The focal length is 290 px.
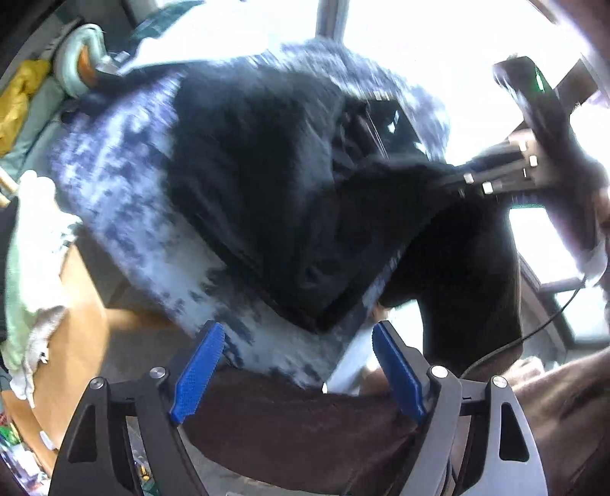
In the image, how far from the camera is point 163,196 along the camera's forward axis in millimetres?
315

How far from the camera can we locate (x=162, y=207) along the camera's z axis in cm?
31.2

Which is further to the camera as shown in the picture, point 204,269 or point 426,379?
point 204,269

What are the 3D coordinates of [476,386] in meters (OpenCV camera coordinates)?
(0.053, 0.036, 0.067)

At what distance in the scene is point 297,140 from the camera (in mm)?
266

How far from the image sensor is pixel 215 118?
0.283 metres

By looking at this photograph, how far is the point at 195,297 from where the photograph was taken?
0.295 metres

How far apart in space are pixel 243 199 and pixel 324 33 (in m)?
0.434

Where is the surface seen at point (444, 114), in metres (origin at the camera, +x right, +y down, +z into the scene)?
(0.273, -0.302, 0.427)

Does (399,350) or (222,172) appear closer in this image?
(399,350)

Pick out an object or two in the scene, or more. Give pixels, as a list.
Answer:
- blue-and-white patterned bedspread [126, 183]
- black garment [259, 183]

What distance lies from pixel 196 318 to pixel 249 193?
0.150m

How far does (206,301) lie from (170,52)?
17.57 inches

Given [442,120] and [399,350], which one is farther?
[442,120]

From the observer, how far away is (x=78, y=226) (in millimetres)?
307

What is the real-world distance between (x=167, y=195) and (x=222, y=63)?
9.99 inches

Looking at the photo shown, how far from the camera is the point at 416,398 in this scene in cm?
6.5

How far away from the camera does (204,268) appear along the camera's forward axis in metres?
0.302
